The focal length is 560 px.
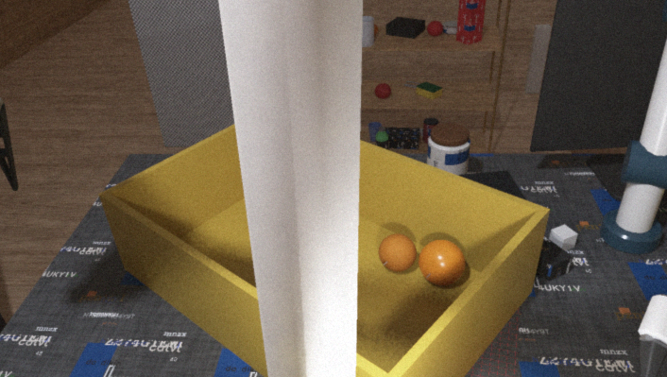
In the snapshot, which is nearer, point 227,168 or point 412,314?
point 412,314

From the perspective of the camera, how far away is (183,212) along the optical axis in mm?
1069

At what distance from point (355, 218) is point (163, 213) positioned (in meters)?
0.799

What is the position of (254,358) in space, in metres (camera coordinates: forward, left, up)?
(0.804, 0.115, -0.247)

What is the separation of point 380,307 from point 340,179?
673 mm

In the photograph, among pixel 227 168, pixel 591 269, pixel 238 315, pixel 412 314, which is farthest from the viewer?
pixel 227 168

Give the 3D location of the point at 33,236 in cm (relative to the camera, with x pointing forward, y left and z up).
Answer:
(228.9, 125.6, -20.1)

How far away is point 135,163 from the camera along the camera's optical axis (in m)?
1.333

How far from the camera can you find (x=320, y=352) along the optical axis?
341 mm

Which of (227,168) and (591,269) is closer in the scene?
(591,269)

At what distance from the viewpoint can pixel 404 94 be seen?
2.610 metres

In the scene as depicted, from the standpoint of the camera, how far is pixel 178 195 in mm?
1043

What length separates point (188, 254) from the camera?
788 millimetres

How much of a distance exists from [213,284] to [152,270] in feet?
0.646

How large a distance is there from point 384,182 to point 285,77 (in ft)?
2.631

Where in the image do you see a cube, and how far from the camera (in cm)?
(563, 237), 99.5 cm

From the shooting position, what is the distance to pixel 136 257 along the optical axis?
37.19 inches

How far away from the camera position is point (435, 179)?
94.0cm
